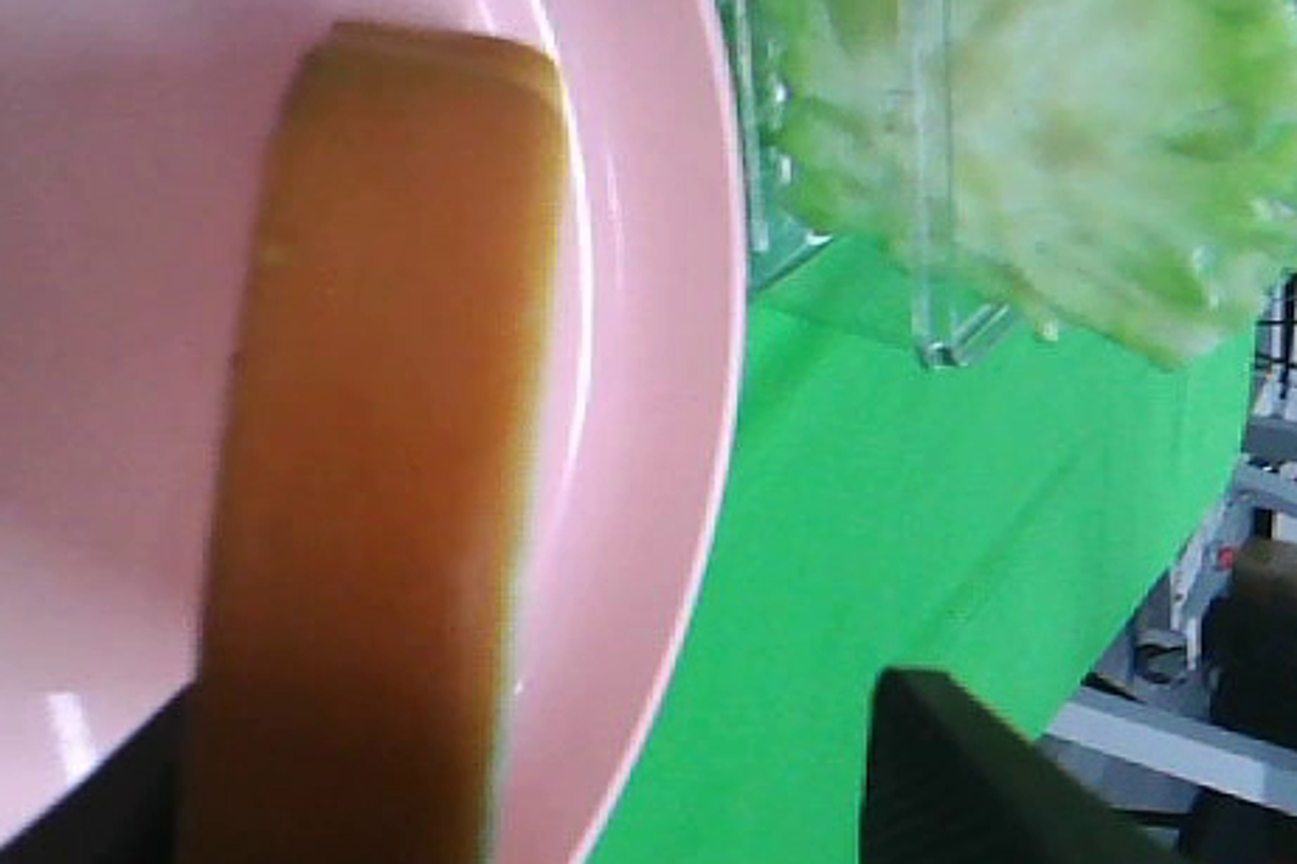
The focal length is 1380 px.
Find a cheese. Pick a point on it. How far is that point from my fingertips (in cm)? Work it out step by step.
Where the fingertips would meet: pixel (556, 773), depth ≈ 12.1 cm
Cheese: pixel (398, 302), depth ≈ 7.5 cm
Forward = object depth - fingertip depth = 7.5 - 12.1 = -4.6 cm
Right of the fingertips ≈ -0.9 cm
Down from the fingertips ≈ -3.7 cm
Distance = √(forward² + right² + down²) = √((-4.6)² + (-0.9)² + (-3.7)²) = 6.0 cm
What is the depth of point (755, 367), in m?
0.304
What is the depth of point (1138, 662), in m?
3.129
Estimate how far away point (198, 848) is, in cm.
7.6
